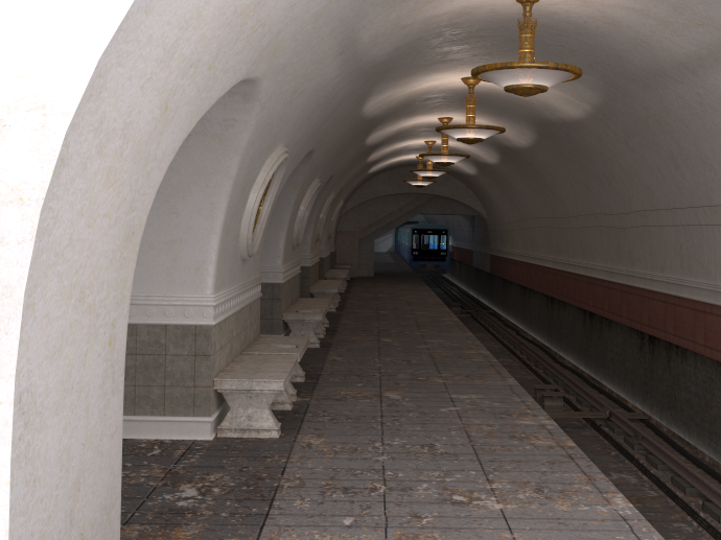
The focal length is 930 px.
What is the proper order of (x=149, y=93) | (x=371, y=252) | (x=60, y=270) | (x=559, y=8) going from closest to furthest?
(x=60, y=270)
(x=149, y=93)
(x=559, y=8)
(x=371, y=252)

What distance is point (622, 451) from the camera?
12444mm

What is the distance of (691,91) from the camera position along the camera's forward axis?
31.0ft

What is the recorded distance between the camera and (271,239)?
13929 millimetres

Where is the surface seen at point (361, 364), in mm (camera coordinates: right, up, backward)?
(11, -1254, -12499)

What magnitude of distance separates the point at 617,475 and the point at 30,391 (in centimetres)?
903

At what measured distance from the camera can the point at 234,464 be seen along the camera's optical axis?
7.20 meters

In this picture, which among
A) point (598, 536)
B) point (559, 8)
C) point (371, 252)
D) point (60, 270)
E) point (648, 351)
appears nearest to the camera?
point (60, 270)

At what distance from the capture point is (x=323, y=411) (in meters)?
9.29

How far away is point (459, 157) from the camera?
58.1 ft

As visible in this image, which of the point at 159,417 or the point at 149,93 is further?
the point at 159,417

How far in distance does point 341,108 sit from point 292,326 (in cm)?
407

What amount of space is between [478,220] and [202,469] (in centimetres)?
3113

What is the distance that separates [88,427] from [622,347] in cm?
1277

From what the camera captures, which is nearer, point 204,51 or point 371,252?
point 204,51

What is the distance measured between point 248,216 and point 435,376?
373cm

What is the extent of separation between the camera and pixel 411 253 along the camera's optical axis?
4889 centimetres

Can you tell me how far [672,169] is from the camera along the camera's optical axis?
38.5 ft

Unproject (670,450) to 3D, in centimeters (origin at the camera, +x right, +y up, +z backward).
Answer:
(408, -237, -1220)

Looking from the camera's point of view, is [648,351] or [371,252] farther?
[371,252]

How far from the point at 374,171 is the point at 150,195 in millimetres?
24357

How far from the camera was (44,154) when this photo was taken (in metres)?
5.44

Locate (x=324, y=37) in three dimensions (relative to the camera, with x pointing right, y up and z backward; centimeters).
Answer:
(-28, 181, -714)
